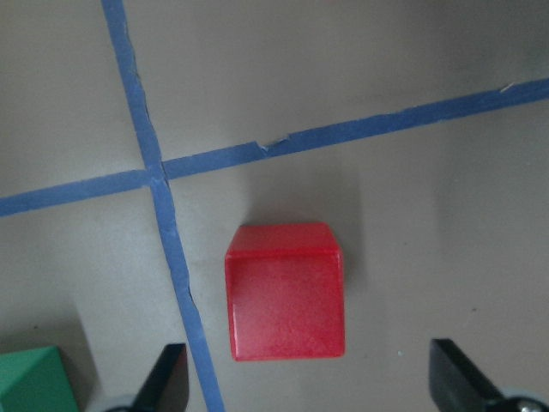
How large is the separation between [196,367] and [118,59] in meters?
0.171

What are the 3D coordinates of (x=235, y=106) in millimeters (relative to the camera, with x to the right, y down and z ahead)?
(-21, -50, 201)

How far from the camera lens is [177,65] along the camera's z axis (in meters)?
0.198

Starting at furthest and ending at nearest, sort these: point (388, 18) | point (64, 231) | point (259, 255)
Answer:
point (64, 231) > point (388, 18) > point (259, 255)

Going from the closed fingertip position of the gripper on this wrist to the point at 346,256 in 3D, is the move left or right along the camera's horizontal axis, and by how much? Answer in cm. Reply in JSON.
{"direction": "right", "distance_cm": 2.6}

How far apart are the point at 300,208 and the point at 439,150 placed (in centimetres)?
7.7

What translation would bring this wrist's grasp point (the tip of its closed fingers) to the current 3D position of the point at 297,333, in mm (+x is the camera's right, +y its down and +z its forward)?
(-3, -3, 10)

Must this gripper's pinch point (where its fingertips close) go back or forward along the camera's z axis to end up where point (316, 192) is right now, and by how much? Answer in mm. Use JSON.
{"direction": "forward", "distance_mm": 49}

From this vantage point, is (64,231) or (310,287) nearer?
(310,287)

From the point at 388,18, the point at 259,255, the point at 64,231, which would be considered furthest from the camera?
the point at 64,231

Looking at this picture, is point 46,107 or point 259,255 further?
point 46,107

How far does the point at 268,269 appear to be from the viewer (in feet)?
0.544

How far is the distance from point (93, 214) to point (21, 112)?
0.062 metres

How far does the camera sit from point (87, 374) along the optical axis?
229 mm

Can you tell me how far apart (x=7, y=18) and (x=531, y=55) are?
258 millimetres

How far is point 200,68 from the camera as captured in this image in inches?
7.79

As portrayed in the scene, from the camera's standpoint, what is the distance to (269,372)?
0.229 metres

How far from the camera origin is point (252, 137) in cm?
20.4

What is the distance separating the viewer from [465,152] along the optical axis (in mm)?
204

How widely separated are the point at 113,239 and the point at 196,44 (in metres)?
0.110

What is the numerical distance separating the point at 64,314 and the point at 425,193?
208mm

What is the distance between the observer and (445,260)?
0.215 m

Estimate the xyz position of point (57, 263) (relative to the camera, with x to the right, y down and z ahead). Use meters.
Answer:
(-0.120, 0.032, 0.217)

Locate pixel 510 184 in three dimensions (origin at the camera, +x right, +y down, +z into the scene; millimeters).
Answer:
(122, -11, 207)

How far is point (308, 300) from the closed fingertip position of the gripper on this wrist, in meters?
0.019

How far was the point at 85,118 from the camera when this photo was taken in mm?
203
